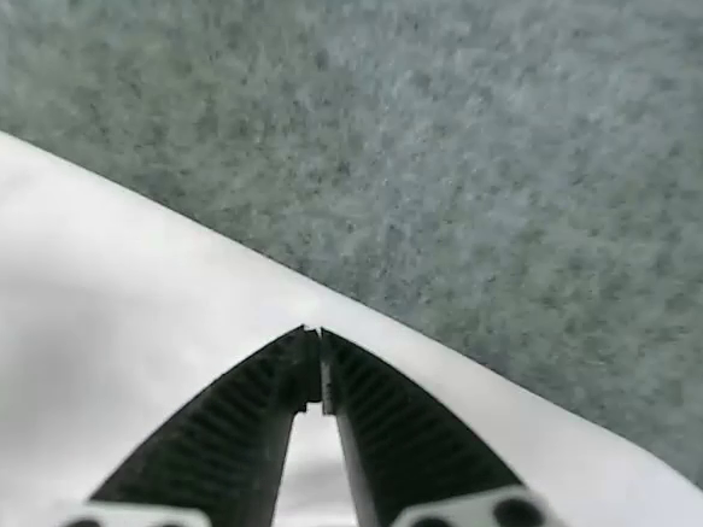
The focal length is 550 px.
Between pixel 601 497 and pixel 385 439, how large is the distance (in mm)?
102

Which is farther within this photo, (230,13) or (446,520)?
(230,13)

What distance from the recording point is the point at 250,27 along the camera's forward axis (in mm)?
126

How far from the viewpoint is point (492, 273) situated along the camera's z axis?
0.464 ft

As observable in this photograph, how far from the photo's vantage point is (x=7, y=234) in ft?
0.44

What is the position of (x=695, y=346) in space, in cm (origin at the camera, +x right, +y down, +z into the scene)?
(9.3, 2.2, 14.9)

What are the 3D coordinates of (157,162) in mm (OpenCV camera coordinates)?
(-47, -24, 132)

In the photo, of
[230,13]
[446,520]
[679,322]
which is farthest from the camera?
[679,322]

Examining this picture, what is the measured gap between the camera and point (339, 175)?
134 mm

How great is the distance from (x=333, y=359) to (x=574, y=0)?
0.10 m

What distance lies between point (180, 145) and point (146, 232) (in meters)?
0.02

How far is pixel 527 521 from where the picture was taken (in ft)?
0.25

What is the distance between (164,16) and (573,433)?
0.15m

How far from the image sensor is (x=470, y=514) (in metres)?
0.08

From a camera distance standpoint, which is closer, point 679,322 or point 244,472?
point 244,472

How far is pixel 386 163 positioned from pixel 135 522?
0.301ft

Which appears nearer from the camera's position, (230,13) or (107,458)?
(230,13)

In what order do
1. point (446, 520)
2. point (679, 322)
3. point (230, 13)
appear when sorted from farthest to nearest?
1. point (679, 322)
2. point (230, 13)
3. point (446, 520)

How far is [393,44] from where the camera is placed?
127 mm

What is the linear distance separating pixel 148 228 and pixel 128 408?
1.92 inches

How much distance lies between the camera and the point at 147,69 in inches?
5.01

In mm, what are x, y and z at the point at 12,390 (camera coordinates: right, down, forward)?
(-89, 33, 143)

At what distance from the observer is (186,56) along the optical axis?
0.13m
